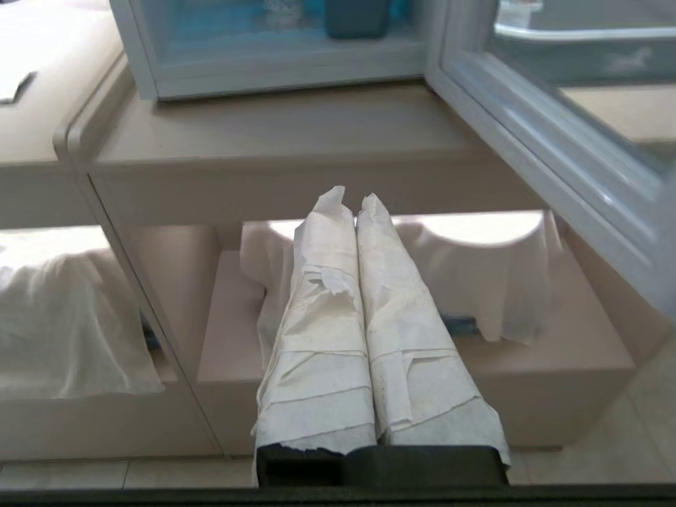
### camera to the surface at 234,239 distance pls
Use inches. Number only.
41.6

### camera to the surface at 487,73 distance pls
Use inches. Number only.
17.8

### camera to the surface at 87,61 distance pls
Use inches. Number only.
26.1

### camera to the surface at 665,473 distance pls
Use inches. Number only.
44.5

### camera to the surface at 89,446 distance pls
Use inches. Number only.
40.6

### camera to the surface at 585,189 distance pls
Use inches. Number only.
13.8

